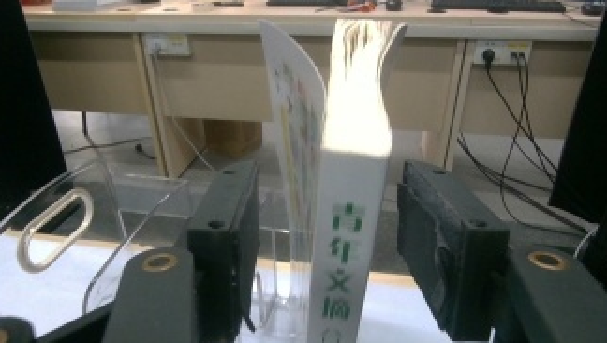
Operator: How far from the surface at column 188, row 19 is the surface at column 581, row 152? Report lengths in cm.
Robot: That's roughly 134.6 cm.
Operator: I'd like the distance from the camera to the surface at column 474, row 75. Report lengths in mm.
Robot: The depth is 1399 mm.
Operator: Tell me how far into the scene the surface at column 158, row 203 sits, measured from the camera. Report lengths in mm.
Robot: I'd say 350 mm.
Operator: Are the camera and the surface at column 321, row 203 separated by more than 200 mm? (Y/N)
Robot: N
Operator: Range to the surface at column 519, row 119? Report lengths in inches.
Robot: The camera is 56.2 in from the surface at column 519, row 119.
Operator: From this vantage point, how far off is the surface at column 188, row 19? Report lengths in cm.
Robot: 143.6 cm, roughly.
